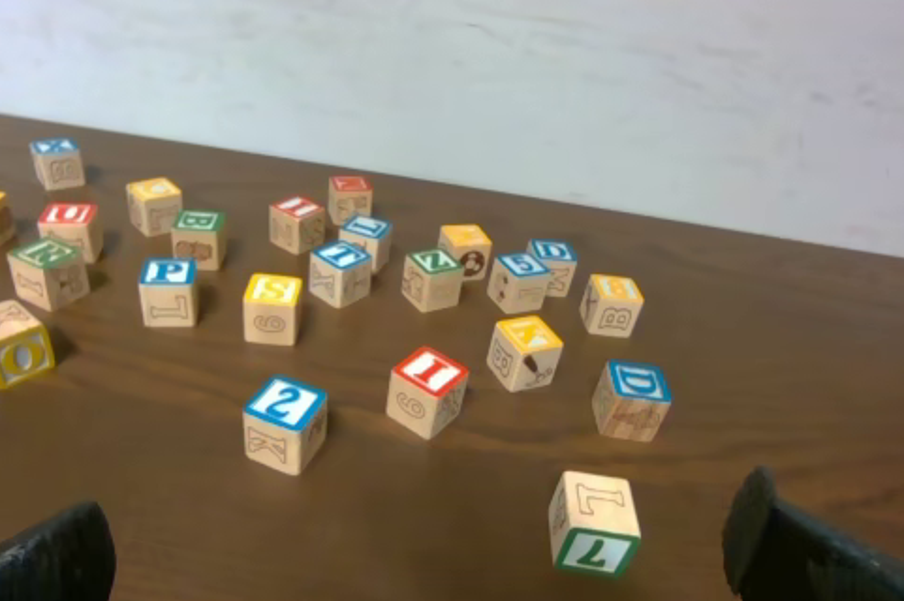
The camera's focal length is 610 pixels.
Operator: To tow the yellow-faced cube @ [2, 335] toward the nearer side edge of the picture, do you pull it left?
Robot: yes
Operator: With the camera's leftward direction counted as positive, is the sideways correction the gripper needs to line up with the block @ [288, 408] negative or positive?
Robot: positive
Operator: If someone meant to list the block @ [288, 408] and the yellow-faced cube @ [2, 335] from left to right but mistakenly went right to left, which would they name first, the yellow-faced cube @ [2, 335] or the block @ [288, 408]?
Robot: the block
